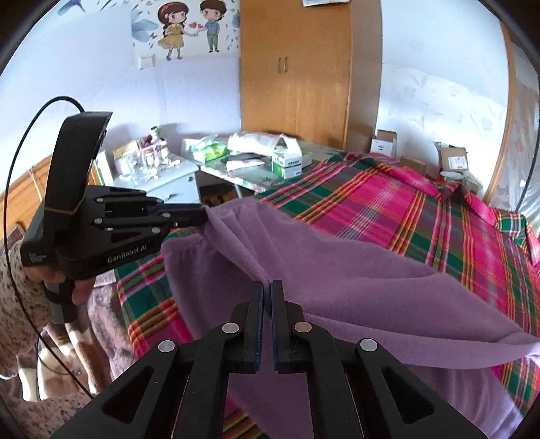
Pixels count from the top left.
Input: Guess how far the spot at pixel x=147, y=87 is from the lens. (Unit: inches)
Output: 32.0 inches
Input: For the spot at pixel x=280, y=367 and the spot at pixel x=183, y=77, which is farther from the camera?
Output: The spot at pixel x=183, y=77
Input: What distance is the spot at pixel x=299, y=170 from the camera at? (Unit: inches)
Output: 28.2 inches
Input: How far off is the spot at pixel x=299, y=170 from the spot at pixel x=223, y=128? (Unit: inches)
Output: 36.2 inches
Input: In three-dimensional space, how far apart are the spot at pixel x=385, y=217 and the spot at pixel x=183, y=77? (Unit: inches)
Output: 51.6 inches
